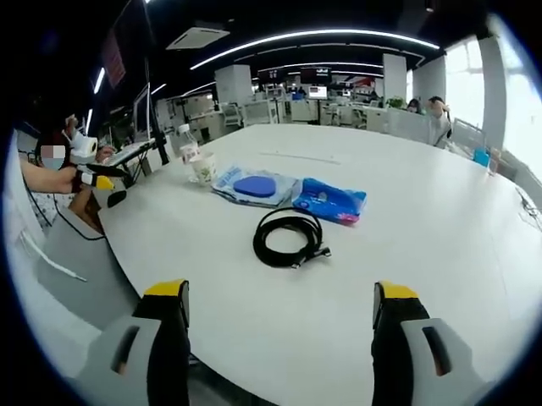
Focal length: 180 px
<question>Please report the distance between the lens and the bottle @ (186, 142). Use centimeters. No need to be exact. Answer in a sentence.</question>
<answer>The bottle @ (186, 142) is at a depth of 43 centimeters.</answer>
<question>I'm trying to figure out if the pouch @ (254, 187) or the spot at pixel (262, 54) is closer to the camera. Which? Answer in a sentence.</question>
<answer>The pouch @ (254, 187) and the spot at pixel (262, 54) differ in depth, and the closer of them is the pouch @ (254, 187).</answer>
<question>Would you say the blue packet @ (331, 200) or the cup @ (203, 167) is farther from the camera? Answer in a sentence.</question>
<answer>Measured from the camera, the farther of the blue packet @ (331, 200) and the cup @ (203, 167) is the cup.</answer>
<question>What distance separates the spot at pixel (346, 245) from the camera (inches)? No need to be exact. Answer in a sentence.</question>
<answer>The camera sees the spot at pixel (346, 245) at a depth of 10 inches.</answer>
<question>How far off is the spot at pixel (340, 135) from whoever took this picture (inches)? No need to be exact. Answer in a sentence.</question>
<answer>The spot at pixel (340, 135) lies at roughly 32 inches from the camera.</answer>
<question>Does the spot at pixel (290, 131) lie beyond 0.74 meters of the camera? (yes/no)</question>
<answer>yes</answer>
